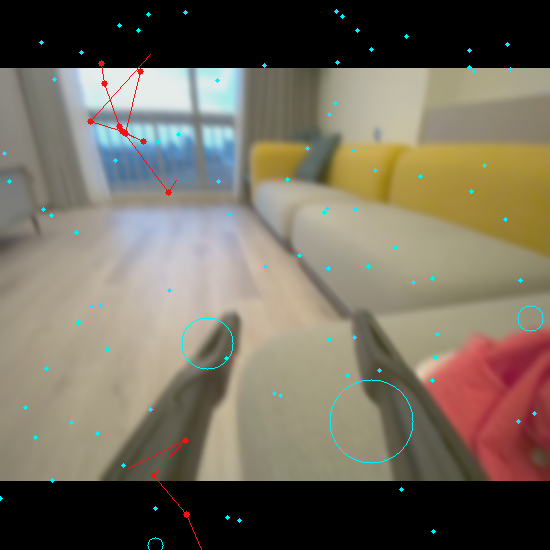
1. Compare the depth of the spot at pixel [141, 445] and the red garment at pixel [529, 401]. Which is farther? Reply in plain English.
The red garment at pixel [529, 401], by depth.
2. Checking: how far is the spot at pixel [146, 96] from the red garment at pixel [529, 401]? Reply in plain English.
13.8 feet
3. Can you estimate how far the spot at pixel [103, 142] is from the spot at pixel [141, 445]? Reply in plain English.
My estimate is 13.8 feet.
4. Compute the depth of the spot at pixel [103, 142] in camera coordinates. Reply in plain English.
The camera is 11.3 feet from the spot at pixel [103, 142].
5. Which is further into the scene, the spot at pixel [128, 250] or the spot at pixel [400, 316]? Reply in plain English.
The more distant is the spot at pixel [128, 250].
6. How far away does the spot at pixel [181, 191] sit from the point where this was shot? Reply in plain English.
Roughly 12.0 feet.
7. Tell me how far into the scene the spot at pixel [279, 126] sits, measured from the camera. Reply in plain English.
About 11.6 feet from the camera.
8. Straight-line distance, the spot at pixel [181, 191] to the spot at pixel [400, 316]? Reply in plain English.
~12.0 feet
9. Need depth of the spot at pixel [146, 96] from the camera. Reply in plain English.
The spot at pixel [146, 96] sits about 11.1 feet away.
